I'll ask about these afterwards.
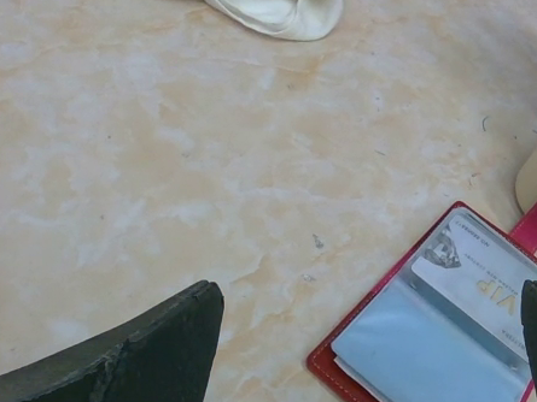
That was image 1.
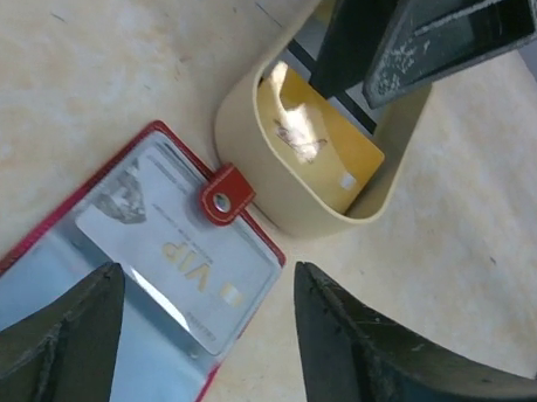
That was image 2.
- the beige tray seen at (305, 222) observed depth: 11 inches.
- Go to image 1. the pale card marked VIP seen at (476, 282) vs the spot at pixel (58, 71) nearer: The pale card marked VIP seen at (476, 282).
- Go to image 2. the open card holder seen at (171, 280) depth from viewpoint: 9 inches.
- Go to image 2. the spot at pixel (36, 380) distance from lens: 3 inches.
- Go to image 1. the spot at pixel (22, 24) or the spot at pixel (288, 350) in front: The spot at pixel (288, 350).
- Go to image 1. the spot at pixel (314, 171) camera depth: 13 inches.
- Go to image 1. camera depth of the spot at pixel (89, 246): 11 inches.
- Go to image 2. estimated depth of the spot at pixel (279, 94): 11 inches.
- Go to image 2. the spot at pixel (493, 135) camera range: 20 inches.
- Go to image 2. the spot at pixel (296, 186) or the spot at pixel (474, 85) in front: The spot at pixel (296, 186).
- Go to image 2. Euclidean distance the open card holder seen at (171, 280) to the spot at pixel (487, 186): 13 inches.
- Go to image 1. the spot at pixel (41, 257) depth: 11 inches.
